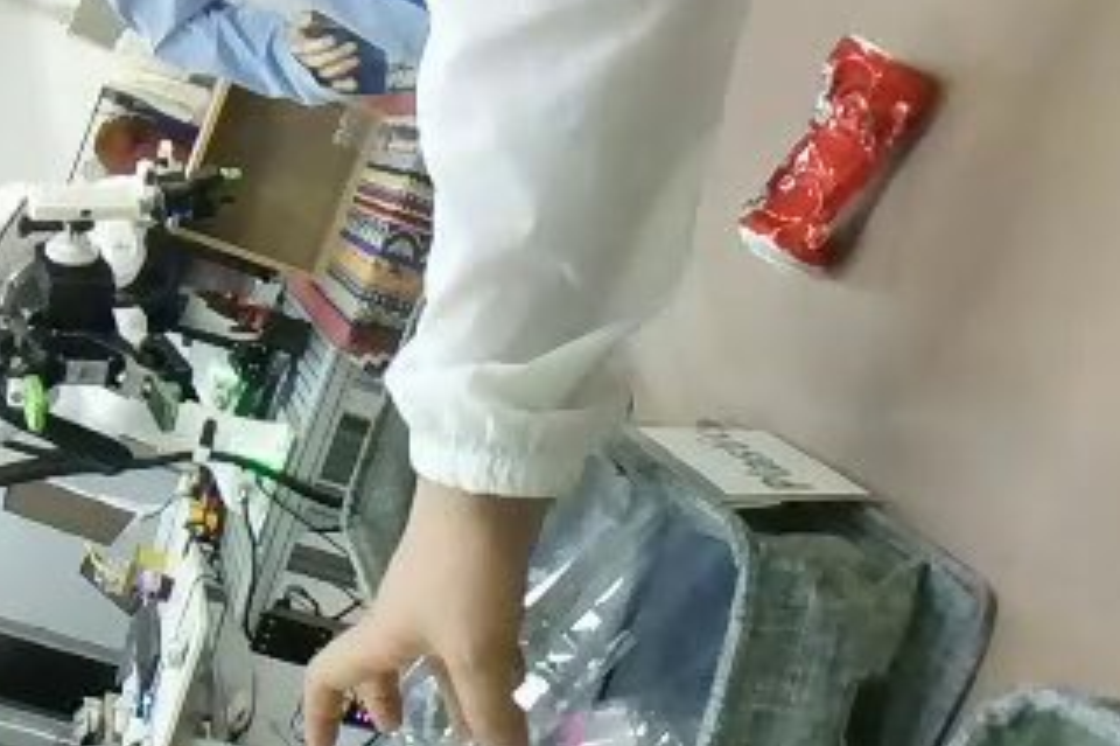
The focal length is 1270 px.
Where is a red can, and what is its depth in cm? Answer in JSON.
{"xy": [876, 99], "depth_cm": 58.9}
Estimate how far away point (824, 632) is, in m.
0.442
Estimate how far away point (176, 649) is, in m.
2.541
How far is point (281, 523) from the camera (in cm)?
249.8
